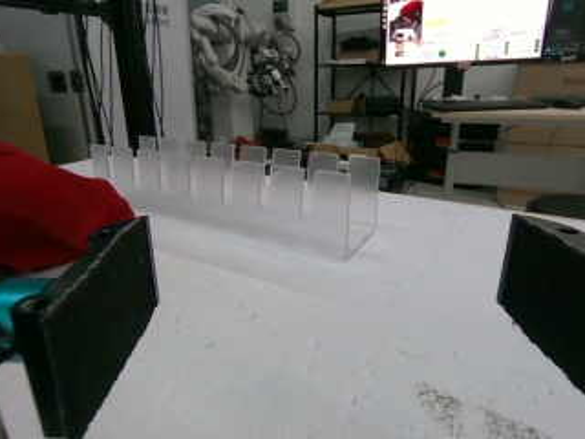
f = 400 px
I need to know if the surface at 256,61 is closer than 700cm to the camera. yes
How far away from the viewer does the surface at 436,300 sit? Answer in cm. Maybe 24.6cm.
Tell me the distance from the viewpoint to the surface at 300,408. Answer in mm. Around 169mm.
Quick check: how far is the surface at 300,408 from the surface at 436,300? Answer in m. Roughly 0.118m in a straight line.
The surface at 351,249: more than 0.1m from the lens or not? yes
